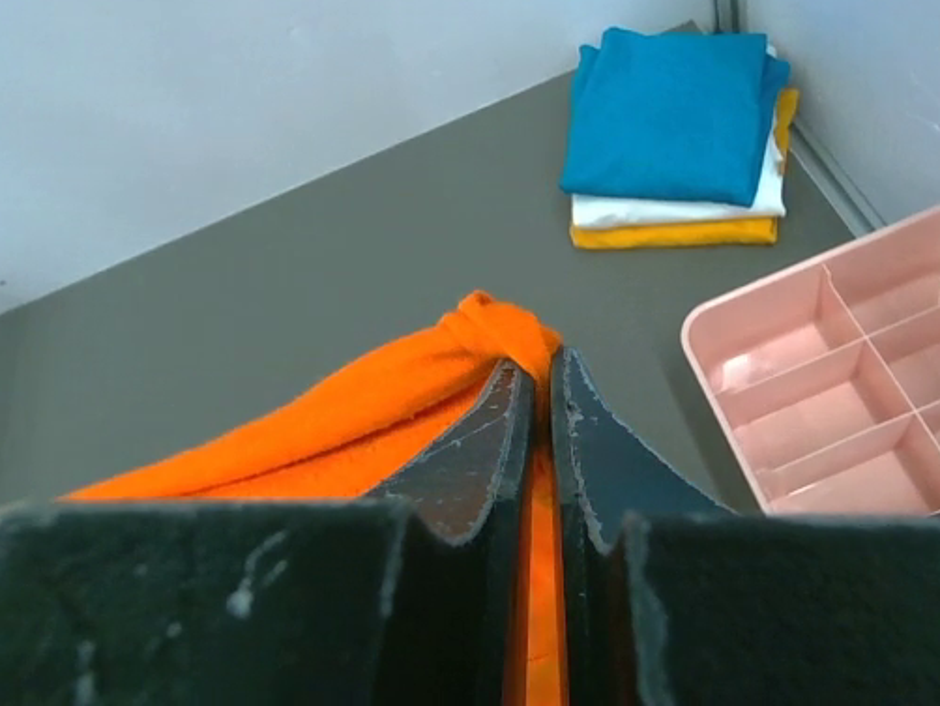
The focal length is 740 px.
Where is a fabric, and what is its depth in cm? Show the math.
Pixel: (669, 107)
Opposite edges: (571, 108), (771, 122)
Size in pixels = √((771 - 571)² + (122 - 108)²) = 200 px
Real size ≈ 17.6 cm
Depth = focal length · real size / size in pixels = 740 · 17.6 / 200 = 65.1 cm
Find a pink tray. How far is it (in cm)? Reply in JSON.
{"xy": [931, 364], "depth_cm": 54.2}
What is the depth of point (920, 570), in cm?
3.3
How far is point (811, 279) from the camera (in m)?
0.541
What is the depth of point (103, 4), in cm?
62.2
